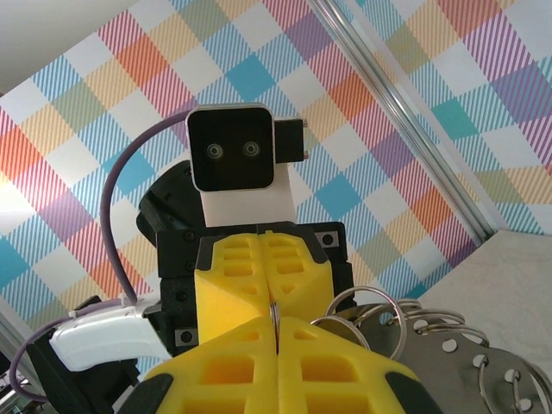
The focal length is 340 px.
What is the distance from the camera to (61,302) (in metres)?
0.761

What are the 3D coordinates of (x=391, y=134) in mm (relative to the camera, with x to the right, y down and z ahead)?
(294, -183, 834)

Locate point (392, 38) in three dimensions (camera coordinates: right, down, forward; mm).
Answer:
(251, -353, 699)

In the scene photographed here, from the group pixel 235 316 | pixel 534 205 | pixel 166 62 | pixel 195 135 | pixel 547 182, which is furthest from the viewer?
pixel 166 62

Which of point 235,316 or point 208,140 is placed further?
point 208,140

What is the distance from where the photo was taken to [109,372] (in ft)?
1.357

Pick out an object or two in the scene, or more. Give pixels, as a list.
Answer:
- small dangling rings [402,316]

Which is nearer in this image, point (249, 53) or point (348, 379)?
point (348, 379)

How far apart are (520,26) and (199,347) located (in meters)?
0.609

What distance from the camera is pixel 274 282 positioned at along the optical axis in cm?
11.2

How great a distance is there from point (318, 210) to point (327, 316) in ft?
2.339

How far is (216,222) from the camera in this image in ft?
0.592

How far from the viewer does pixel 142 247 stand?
2.556 ft

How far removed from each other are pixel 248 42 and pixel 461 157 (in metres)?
0.555

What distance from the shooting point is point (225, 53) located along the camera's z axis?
0.783m

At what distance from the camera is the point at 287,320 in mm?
87

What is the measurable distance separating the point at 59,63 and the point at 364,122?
71.1cm

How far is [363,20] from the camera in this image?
73.8 centimetres
